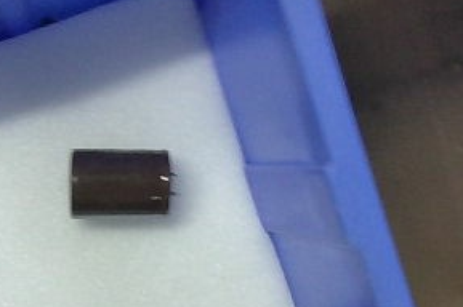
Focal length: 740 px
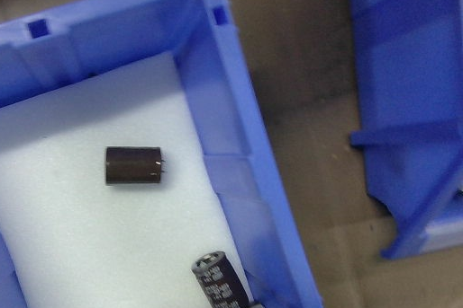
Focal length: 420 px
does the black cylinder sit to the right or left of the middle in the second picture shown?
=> left
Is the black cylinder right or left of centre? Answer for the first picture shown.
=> left
